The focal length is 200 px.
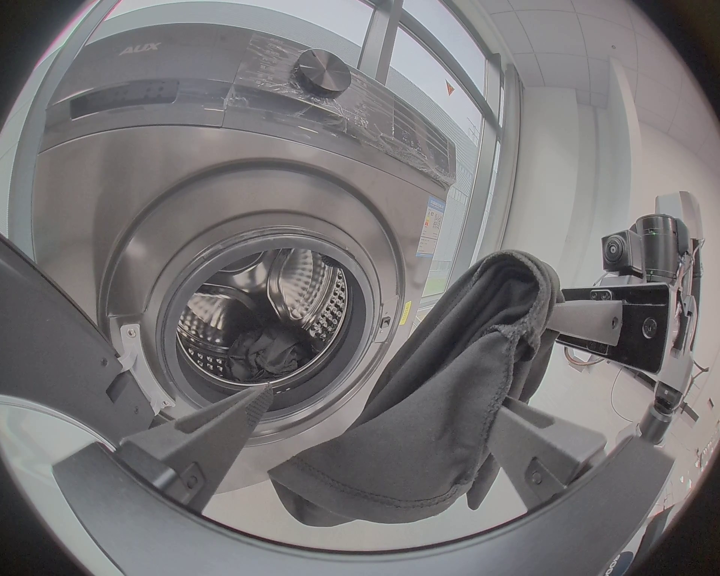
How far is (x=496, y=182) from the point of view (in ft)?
5.28

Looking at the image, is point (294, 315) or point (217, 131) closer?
point (217, 131)

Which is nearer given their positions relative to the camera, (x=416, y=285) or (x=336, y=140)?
(x=336, y=140)

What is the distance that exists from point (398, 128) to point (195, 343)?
65.3 cm

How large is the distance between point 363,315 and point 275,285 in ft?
0.94

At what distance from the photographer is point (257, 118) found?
125mm

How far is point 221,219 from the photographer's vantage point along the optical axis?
155 mm

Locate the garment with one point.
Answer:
[441, 404]

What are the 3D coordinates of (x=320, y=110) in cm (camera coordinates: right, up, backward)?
(-3.8, 17.5, -14.9)

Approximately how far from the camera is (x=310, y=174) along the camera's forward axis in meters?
0.18

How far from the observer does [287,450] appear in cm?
34.8

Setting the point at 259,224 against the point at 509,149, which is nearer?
the point at 259,224

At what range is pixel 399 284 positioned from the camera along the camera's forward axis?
35.0cm

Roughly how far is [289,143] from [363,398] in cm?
50.6

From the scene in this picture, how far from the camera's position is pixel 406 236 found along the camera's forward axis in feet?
1.01

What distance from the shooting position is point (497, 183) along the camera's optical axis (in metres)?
1.61

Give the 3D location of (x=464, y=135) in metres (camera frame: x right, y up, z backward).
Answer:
(0.915, 1.319, -1.293)

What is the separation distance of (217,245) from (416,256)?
30.2cm
